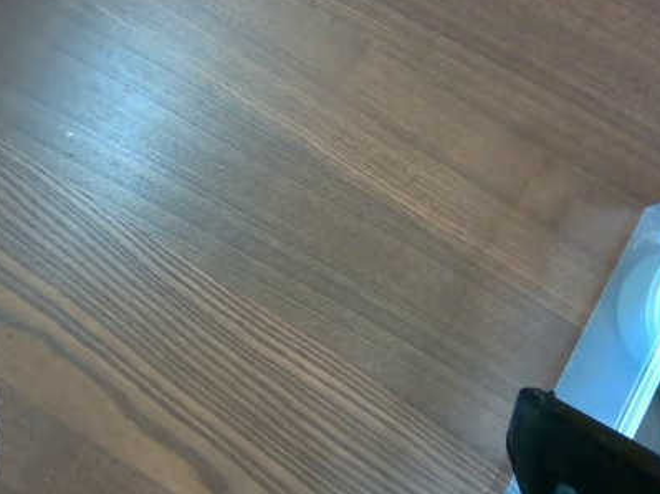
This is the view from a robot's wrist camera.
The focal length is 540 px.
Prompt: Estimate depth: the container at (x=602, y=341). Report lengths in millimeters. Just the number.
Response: 378

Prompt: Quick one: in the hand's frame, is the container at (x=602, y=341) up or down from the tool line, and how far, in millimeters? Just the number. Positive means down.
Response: 169

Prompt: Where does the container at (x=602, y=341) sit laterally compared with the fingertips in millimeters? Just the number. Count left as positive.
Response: -247

